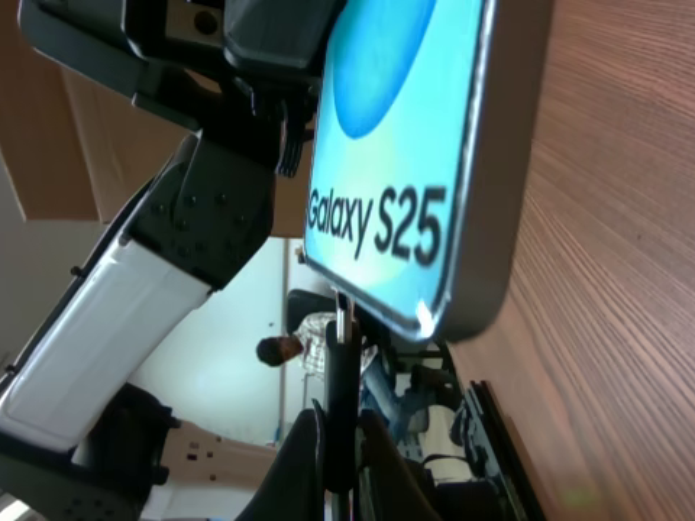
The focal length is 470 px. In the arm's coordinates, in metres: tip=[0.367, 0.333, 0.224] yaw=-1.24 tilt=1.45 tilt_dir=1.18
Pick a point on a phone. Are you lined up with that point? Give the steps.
Phone: pixel (435, 60)
Where the gripper would land if lowered vertically: right of the picture
Error right in the picture ≈ 0.056 m, ignoring height (the point only appears left of the landing spot because of the viewpoint)
Error up in the picture ≈ 0.044 m
Picture right, in the arm's axes = (cos(yaw), sin(yaw)) = (cos(-1.24), sin(-1.24)) = (0.325, -0.946)
Picture up, in the arm's axes = (-sin(yaw), cos(yaw)) = (0.946, 0.325)
Move = error right × picture right + error up × picture up = 0.056 × (0.325, -0.946) + 0.044 × (0.946, 0.325) = (0.060, -0.039) m
Target = tip + move = (0.367, 0.333) + (0.060, -0.039) = (0.427, 0.294) m
Distance to move = √(0.060² + (-0.039)²) = 0.072 m
Lined up (within 0.02 m)? 0.072 ≥ 0.02, so no
